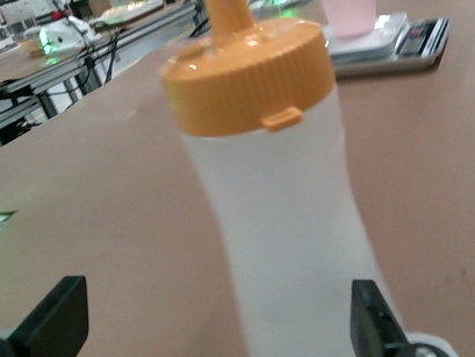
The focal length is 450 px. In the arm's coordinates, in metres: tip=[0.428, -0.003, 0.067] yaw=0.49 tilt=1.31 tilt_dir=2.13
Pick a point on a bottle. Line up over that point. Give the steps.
Bottle: at (251, 90)
Going straight down, the gripper lands: below the image
Gap right in the image ≈ 0.032 m
Gap up in the image ≈ -0.002 m
Image right, in the arm's axes = (cos(yaw), sin(yaw)) = (cos(0.49), sin(0.49)) = (0.882, 0.471)
Image up, in the arm's axes = (-sin(yaw), cos(yaw)) = (-0.471, 0.882)
Move = gap right × image right + gap up × image up = 0.032 × (0.882, 0.471) + (-0.002) × (-0.471, 0.882) = (0.029, 0.013) m
Goal = tip + move = (0.428, -0.003) + (0.029, 0.013) = (0.457, 0.010) m
Distance to move = √(0.029² + 0.013²) = 0.032 m
Lined up before the move (within 0.02 m)? 0.032 ≥ 0.02, so no
